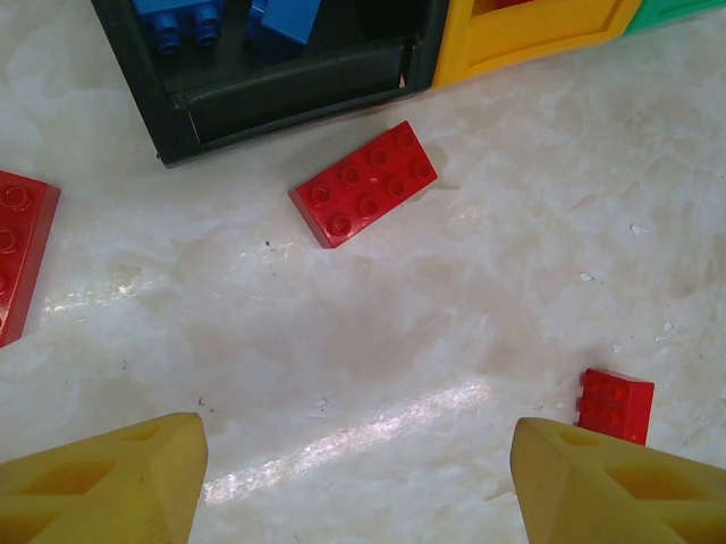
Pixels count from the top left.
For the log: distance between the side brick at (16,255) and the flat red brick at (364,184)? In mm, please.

141

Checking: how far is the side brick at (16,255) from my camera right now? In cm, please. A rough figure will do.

16

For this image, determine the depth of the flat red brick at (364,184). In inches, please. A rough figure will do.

8

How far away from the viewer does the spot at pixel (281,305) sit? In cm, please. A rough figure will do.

21

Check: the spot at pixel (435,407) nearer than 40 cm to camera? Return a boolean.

True

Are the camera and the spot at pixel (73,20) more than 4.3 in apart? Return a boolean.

True

